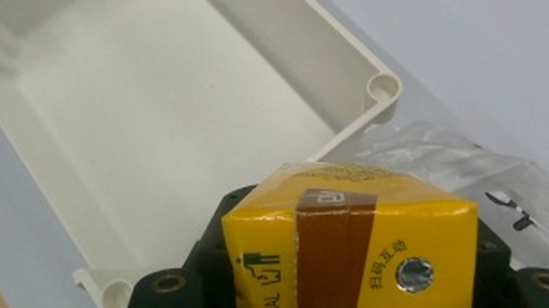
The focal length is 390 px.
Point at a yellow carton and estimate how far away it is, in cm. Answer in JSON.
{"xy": [350, 238], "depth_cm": 6.8}
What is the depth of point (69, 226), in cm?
25.8
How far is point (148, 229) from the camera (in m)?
0.28
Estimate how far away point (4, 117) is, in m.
0.29
